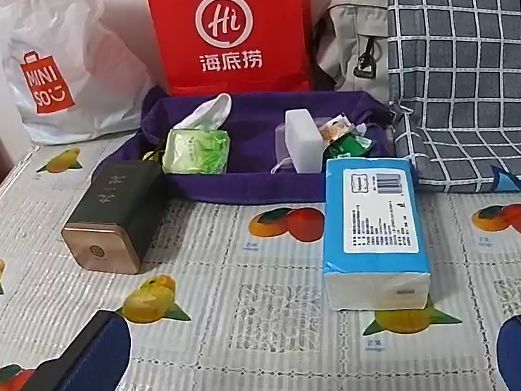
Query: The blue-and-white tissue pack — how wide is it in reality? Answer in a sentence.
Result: A gripper closing on the blue-and-white tissue pack needs an opening of about 0.09 metres.
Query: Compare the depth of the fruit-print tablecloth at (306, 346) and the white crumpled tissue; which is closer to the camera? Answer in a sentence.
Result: Of the fruit-print tablecloth and the white crumpled tissue, nearest the camera position is the fruit-print tablecloth.
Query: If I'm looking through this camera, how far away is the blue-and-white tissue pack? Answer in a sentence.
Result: From the lens, the blue-and-white tissue pack is about 0.37 metres away.
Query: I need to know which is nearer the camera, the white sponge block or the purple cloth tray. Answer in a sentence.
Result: Of the white sponge block and the purple cloth tray, the camera is closer to the white sponge block.
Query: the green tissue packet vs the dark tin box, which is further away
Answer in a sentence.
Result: Ranking the green tissue packet and the dark tin box by depth, the farther comes out as the green tissue packet.
